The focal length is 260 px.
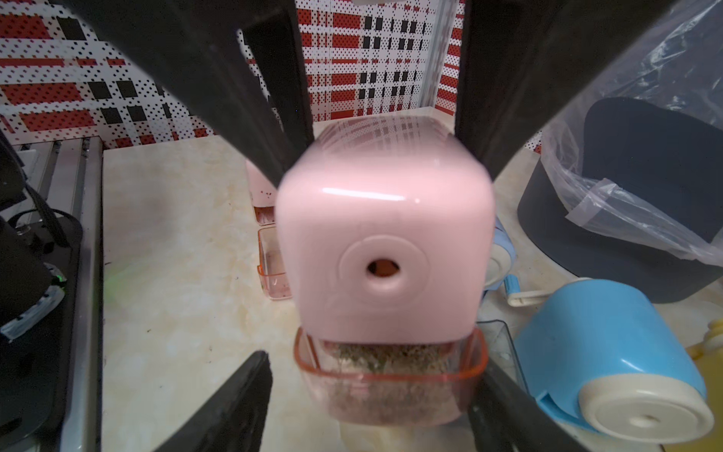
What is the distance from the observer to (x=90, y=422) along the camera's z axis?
15.5 centimetres

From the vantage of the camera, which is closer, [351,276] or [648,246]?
[351,276]

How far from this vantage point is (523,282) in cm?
27.2

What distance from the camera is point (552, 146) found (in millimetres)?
242

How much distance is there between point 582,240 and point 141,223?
46.8cm

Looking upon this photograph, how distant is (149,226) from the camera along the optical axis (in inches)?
10.76

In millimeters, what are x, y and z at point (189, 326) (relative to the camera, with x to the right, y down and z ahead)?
(-133, 72, 200)

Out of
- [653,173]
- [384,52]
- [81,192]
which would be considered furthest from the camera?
[384,52]

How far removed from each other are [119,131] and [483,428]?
566mm

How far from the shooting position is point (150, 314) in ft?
0.666

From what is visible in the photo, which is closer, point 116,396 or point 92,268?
point 116,396

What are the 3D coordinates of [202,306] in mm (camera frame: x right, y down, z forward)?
(-131, 62, 212)

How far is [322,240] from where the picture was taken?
55 mm

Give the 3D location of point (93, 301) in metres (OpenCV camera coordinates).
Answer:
(-0.212, 0.056, 0.205)

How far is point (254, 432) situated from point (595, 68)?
0.124 metres

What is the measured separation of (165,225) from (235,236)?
0.254 feet

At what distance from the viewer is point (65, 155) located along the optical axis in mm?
349

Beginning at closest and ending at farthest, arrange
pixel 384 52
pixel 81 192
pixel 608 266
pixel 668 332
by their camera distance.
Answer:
pixel 668 332
pixel 608 266
pixel 81 192
pixel 384 52

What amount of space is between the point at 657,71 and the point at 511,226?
8.27 inches

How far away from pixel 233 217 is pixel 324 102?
1.315 feet

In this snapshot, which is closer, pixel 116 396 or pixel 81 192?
pixel 116 396

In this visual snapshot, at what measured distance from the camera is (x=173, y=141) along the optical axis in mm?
411

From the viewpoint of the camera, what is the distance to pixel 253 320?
208 millimetres
